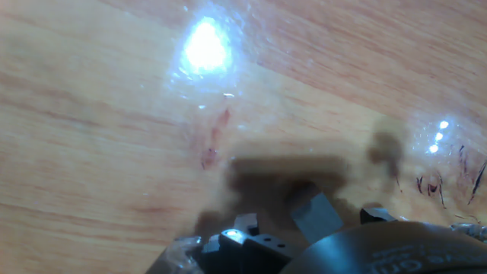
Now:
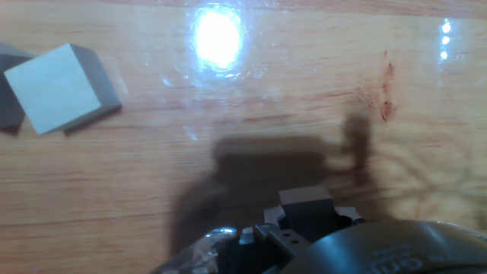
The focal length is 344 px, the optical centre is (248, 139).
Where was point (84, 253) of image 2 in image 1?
out of view
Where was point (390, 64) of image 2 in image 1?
[227, 110]
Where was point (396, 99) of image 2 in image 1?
[223, 150]
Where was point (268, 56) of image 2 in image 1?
[94, 53]
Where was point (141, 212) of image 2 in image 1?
out of view
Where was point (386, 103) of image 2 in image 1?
[210, 149]
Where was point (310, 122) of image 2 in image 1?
[119, 140]
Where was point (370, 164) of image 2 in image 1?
[174, 210]
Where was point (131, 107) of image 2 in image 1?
out of view
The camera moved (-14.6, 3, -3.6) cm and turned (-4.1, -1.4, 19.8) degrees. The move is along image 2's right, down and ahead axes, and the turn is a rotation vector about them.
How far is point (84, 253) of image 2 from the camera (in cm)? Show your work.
Match in image 1: out of view, so can't triangulate
Depth by eye: about 30.9 cm
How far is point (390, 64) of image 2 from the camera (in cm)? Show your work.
Match in image 1: (227, 110)
Lens distortion: small
Corrected for the turn = (227, 110) rotated by (4.1, 1.4, -19.8) degrees = (222, 93)
Shift in x = 222 - 390 = -168 px
Pixels from centre = 222 - 248 = -26 px
Depth = (focal length * move right - pixels from centre * move ahead) / shift = (344 * (-14.6) - (-26) * (-3.6)) / (-168) = (-5022.4 - 93.6) / (-168) = -5116 / (-168) = 30.5 cm
